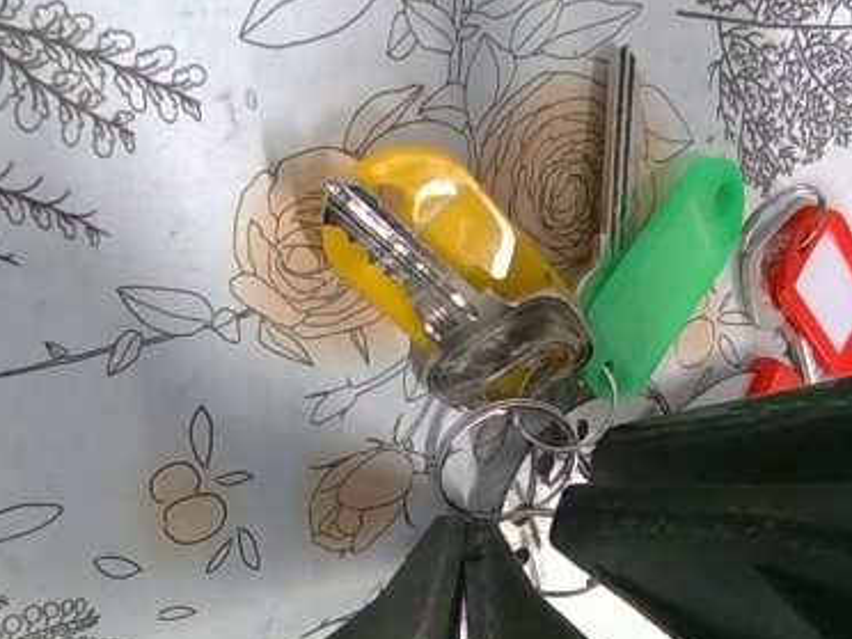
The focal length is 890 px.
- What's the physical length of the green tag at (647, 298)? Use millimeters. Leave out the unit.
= 46
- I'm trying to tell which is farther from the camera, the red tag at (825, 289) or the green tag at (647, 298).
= red tag
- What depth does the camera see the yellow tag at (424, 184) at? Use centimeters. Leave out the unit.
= 11.7
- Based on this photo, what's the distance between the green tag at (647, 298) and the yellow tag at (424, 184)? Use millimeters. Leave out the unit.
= 48
